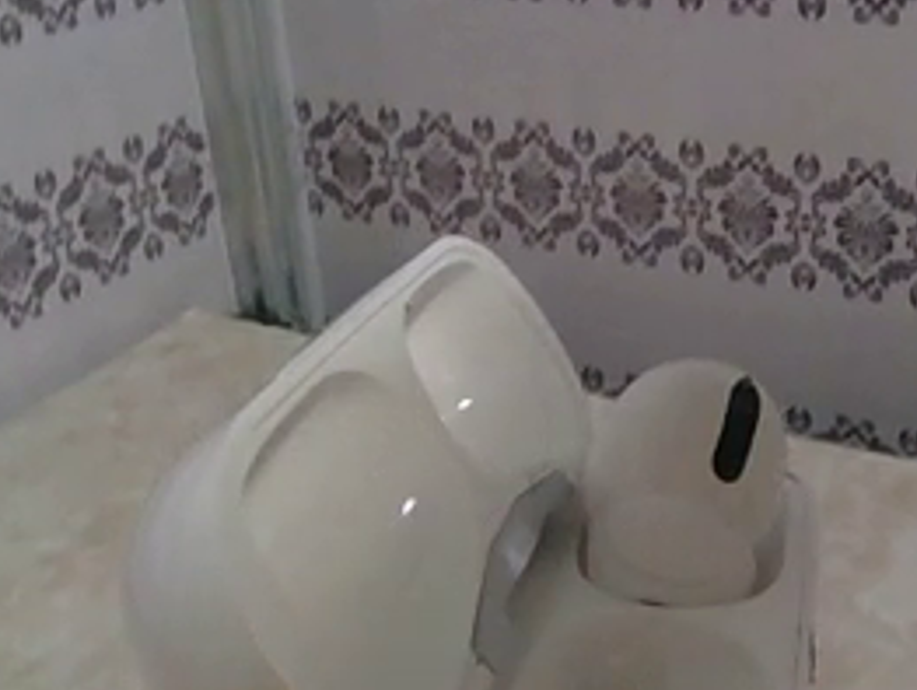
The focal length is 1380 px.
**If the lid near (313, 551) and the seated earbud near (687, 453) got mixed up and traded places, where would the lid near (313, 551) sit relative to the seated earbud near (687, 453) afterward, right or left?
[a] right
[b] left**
[a] right

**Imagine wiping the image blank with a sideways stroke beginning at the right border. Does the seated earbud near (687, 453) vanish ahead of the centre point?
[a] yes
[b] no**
[a] yes

